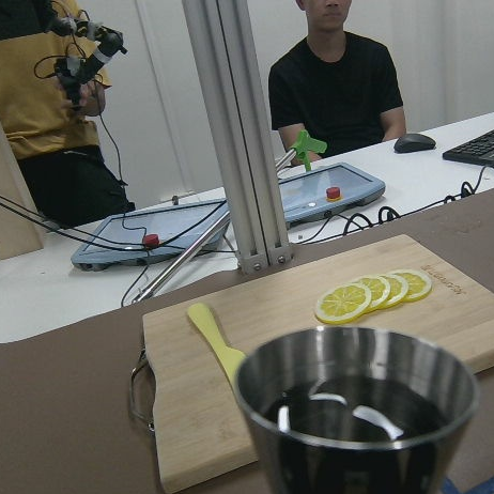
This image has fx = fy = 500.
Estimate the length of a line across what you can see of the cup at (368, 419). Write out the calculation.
True size ≈ 4.2 cm
Endpoints: (246, 419), (468, 419)
Size in the image = 468 - 246 = 222 px
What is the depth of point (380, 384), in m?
0.128
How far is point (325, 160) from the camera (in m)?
1.362
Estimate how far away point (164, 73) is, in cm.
226.7
